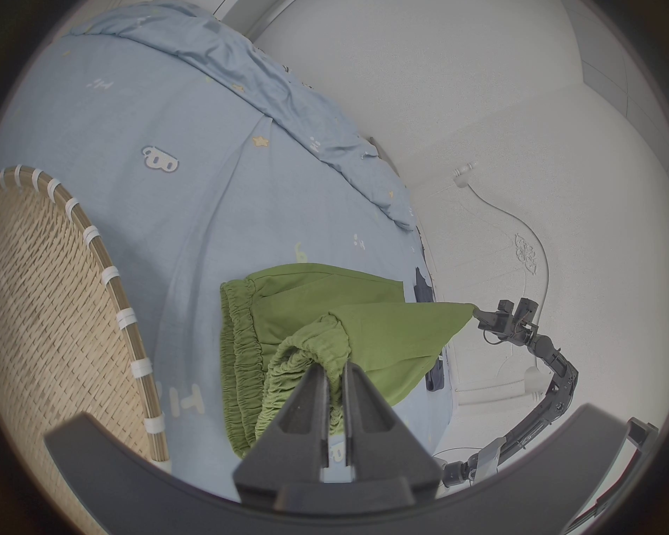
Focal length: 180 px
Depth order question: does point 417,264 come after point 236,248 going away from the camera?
Yes
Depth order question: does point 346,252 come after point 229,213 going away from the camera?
Yes
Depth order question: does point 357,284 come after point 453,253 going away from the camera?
No
